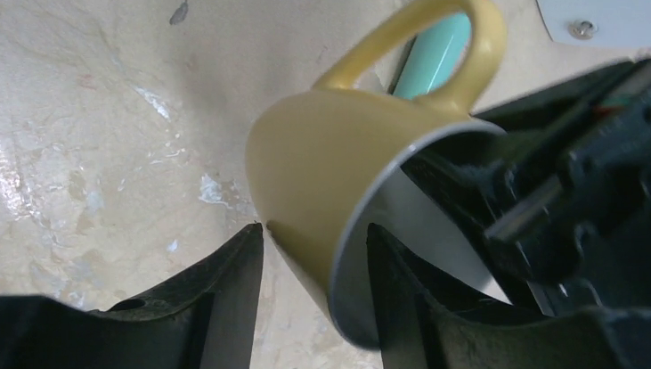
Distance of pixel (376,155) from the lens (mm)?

105 millimeters.

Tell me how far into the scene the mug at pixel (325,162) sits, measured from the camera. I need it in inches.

4.6 inches.

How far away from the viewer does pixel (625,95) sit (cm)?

8.8 centimeters.

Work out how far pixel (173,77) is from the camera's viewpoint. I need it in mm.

216 millimeters.

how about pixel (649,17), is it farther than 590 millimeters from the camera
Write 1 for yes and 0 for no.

0

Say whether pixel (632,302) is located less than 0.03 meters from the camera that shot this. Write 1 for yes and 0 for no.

0

